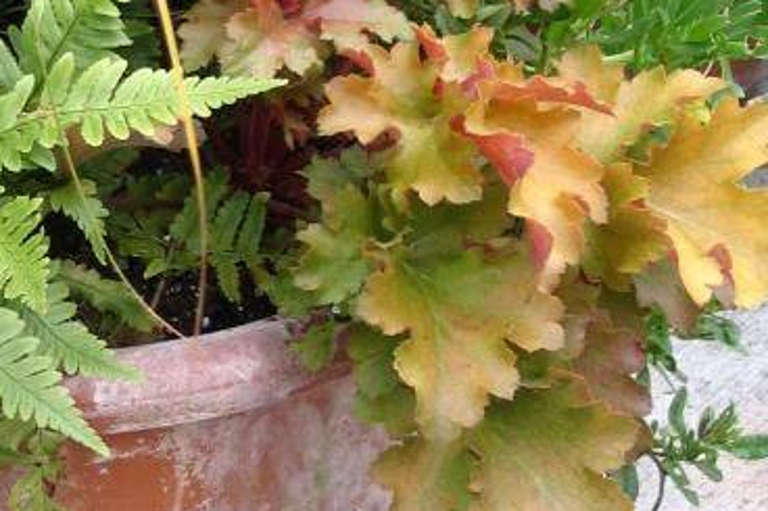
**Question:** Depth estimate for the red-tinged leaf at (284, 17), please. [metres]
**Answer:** 1.092m

